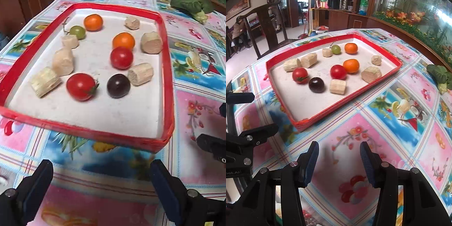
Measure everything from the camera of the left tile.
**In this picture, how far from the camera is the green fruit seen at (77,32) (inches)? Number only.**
8.8

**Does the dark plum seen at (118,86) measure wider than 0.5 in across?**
Yep

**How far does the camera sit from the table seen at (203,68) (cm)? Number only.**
21.4

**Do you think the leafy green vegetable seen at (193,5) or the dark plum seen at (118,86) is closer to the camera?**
dark plum

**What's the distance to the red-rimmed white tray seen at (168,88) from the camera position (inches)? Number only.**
6.4

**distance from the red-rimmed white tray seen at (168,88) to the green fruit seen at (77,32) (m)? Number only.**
0.172

